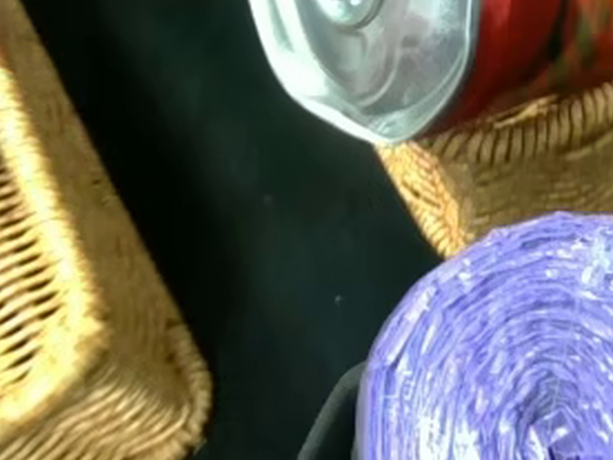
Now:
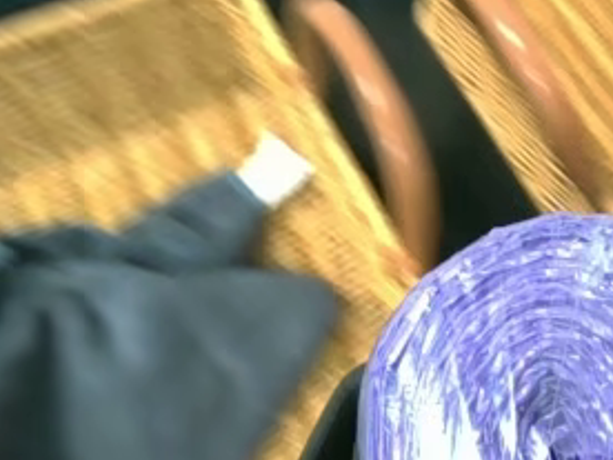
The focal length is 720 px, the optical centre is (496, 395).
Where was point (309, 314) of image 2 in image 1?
out of view
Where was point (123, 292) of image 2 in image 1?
out of view
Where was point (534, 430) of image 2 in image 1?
moved
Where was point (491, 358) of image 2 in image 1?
moved
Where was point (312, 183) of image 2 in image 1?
out of view
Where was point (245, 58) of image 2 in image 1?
out of view
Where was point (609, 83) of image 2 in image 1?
out of view
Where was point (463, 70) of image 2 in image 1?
out of view
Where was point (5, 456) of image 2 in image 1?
out of view
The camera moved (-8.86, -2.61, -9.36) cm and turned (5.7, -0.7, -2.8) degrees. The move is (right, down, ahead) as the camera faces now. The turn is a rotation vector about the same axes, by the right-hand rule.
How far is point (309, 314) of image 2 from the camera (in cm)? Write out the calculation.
Same point in image 1: out of view, so can't triangulate
Depth by eye ≈ 32.0 cm
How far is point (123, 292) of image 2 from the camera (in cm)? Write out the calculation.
Same point in image 1: out of view, so can't triangulate
Depth by eye ≈ 29.0 cm
